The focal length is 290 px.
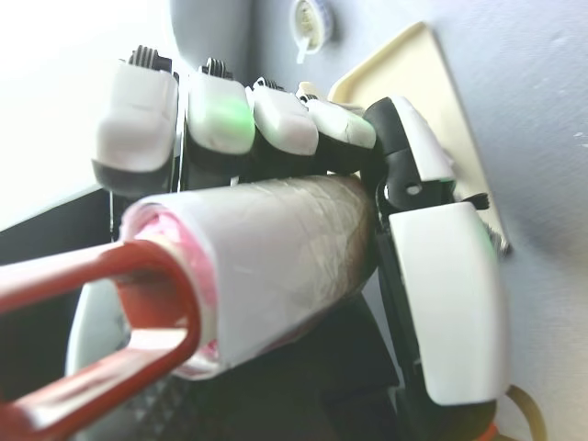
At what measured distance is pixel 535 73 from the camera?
0.145 metres

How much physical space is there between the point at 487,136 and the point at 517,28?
60 mm

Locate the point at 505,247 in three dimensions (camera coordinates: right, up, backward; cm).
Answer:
(15.6, -0.8, -21.1)

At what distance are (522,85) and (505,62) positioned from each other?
1.6cm

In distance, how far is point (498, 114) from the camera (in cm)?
17.0

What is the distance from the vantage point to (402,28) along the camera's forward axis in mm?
191

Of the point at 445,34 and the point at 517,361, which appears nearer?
the point at 445,34

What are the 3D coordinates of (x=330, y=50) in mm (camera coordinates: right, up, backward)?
(31, 164, -252)

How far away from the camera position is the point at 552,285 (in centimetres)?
19.9

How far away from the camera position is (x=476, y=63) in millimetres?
166

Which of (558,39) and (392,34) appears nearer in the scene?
(558,39)

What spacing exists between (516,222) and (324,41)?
206 millimetres

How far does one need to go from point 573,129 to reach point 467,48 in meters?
0.074

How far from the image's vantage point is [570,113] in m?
0.141

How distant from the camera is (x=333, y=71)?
26.3cm

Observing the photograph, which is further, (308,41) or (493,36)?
(308,41)

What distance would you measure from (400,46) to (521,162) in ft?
0.368

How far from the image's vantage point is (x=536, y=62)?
0.142m

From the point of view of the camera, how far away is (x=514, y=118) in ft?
0.538

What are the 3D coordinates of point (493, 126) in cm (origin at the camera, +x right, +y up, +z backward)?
(12.3, 6.8, -17.6)

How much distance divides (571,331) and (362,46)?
0.269 metres
